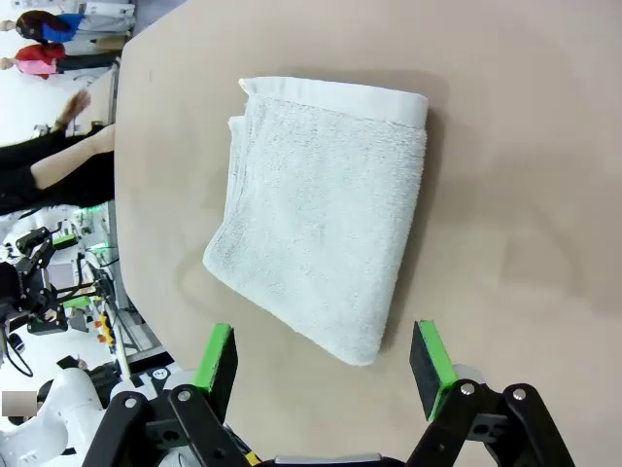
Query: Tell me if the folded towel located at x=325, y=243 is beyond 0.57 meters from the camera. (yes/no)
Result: No
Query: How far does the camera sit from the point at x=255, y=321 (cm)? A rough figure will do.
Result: That's 36 centimeters.
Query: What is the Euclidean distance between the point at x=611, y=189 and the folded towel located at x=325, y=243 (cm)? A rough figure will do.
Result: Around 19 centimeters, point to point.
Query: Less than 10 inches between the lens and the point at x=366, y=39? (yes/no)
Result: Yes
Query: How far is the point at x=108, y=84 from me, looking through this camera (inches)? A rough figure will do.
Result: It's 54 inches away.
